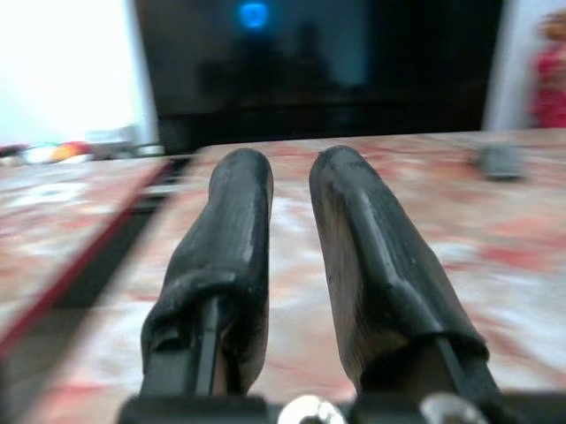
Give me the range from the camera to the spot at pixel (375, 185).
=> 3.0 inches.
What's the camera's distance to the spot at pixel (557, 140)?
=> 36.9 inches.
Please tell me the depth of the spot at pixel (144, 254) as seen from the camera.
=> 17.0 inches.
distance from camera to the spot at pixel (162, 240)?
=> 18.3 inches.
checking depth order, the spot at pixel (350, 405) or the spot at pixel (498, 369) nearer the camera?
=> The spot at pixel (350, 405).
